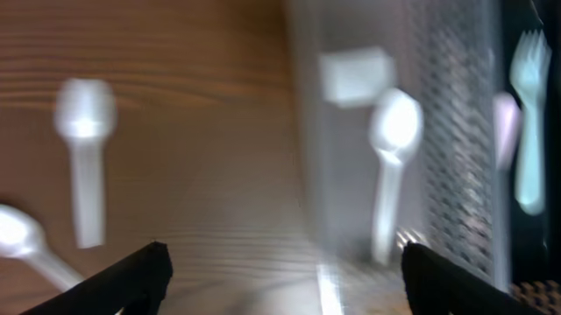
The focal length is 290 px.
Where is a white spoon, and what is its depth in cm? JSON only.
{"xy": [86, 109], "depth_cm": 27.7}
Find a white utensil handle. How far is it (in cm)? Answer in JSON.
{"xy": [384, 215], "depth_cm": 28.7}
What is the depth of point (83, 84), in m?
0.28
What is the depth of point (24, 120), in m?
0.28
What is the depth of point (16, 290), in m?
0.29
